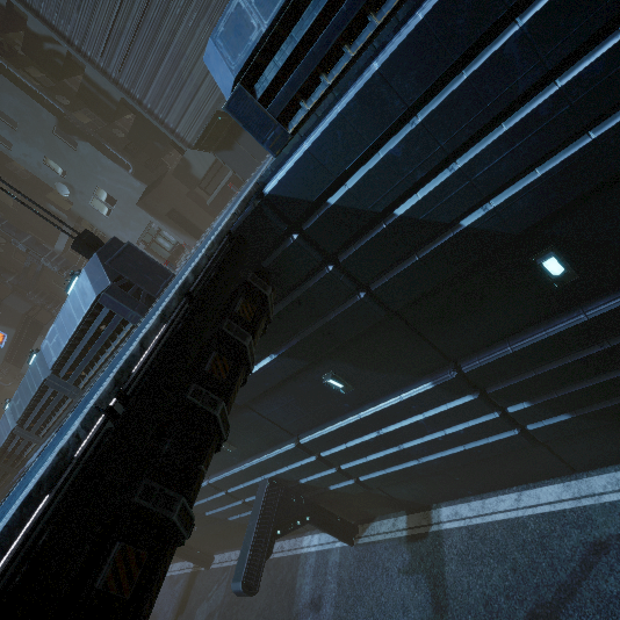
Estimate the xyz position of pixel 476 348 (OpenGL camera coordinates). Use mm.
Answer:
(3786, -881, -8416)

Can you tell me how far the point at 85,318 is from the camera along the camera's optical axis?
425 inches

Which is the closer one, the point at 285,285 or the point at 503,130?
the point at 503,130

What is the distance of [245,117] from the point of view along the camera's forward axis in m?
6.27

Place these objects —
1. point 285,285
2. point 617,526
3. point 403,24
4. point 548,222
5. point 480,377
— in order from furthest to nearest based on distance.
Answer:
point 617,526 > point 480,377 > point 285,285 > point 548,222 > point 403,24

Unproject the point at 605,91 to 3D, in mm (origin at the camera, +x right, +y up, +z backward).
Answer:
(3866, 2864, -4824)

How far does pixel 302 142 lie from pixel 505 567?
1278cm

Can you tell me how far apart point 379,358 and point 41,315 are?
28.4 m

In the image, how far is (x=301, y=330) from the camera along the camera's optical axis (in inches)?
348

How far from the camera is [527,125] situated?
524 cm

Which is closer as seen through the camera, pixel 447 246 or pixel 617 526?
pixel 447 246

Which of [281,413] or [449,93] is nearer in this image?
[449,93]

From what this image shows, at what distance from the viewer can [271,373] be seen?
1001cm

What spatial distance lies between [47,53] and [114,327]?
1787cm

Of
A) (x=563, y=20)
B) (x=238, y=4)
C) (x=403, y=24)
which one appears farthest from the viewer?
(x=238, y=4)

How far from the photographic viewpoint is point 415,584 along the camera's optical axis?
41.3ft

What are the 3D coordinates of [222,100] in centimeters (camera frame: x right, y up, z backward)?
(-382, 915, -1621)

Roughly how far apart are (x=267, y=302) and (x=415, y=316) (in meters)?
3.27

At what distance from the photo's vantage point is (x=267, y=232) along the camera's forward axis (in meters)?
7.16

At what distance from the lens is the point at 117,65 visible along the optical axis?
16.0 meters

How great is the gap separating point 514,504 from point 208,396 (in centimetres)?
1137

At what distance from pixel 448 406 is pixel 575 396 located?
9.17 ft

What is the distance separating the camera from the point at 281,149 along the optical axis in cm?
650
